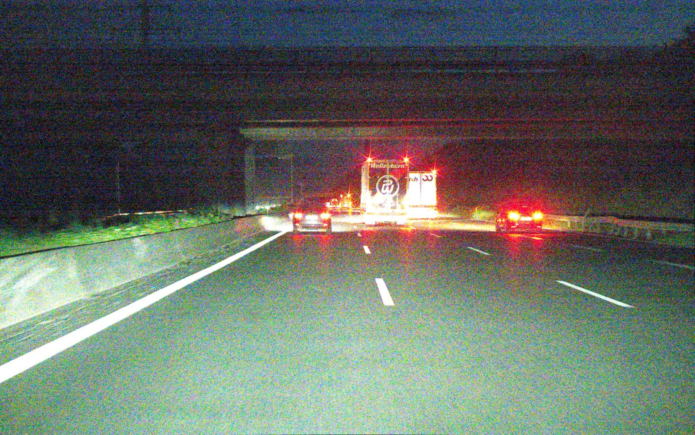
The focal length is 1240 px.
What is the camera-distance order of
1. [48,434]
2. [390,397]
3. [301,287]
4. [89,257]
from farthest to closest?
[301,287]
[89,257]
[390,397]
[48,434]

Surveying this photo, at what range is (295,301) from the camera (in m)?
19.3

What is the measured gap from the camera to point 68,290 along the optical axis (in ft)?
59.6

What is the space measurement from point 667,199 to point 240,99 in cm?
2999

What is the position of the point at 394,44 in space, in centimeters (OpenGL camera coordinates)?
(192, 646, -4797)

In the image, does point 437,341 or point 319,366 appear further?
point 437,341

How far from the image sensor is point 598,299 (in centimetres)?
1962

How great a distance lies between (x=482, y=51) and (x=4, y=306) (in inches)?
1384

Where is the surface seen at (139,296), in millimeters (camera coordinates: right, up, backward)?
(-3283, -1329, -19849)

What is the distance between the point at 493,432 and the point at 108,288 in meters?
13.0

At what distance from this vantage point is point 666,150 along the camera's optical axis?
251 ft

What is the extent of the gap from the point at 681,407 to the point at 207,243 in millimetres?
26457

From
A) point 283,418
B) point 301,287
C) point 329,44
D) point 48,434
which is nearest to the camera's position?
point 48,434

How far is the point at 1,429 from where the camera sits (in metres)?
8.60

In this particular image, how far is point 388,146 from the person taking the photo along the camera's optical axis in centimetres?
7278

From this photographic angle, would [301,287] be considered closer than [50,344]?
No

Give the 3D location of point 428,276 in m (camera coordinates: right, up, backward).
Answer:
(1.69, -1.28, -25.26)

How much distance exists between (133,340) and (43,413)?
4.89m

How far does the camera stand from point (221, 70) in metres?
48.0

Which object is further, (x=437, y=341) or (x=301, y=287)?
(x=301, y=287)

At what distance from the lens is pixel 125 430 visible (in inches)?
330

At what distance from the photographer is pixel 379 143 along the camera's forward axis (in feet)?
239

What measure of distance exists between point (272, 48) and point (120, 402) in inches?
1540
